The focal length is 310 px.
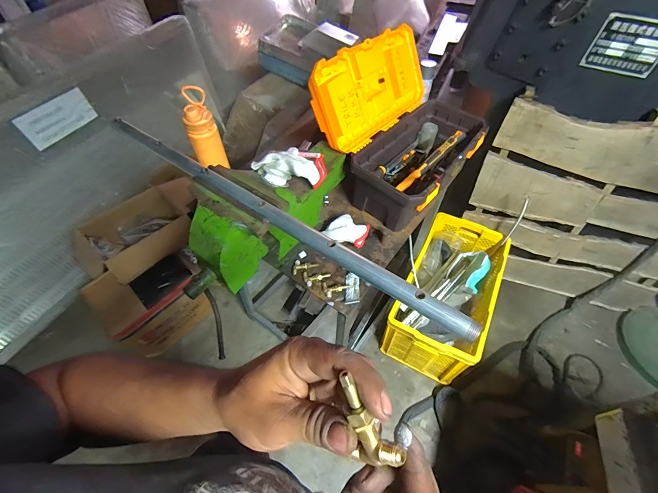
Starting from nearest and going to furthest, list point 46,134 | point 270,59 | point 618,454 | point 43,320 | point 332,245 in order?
1. point 332,245
2. point 618,454
3. point 46,134
4. point 43,320
5. point 270,59

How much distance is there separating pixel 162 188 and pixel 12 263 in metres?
0.653

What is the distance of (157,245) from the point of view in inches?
52.38

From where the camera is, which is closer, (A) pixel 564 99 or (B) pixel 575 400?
(A) pixel 564 99

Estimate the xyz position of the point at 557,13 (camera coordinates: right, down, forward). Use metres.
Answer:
(0.698, -0.713, 0.961)

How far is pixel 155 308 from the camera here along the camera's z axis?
3.964 ft

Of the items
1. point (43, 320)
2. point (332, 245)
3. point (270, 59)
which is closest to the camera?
point (332, 245)

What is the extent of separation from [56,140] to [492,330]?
206.0 cm

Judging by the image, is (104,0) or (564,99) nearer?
(564,99)

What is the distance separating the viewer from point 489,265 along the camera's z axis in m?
1.400

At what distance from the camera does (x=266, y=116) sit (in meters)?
1.595

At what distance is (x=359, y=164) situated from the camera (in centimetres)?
81.0

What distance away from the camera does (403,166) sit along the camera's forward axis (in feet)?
3.146

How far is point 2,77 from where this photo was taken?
4.309 ft

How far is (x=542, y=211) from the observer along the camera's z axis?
134.6cm

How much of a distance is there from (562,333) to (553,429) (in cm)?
69.1

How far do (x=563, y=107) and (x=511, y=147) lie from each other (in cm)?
20.6

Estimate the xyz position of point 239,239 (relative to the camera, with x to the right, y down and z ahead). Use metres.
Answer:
(-0.174, -0.014, 0.610)

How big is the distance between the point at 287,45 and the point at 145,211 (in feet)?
3.691

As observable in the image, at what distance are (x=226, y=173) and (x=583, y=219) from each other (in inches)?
56.89

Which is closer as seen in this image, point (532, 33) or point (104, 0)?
point (532, 33)

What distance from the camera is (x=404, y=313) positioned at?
1445mm

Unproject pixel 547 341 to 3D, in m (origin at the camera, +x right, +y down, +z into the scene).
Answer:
(1.055, 0.457, 1.517)
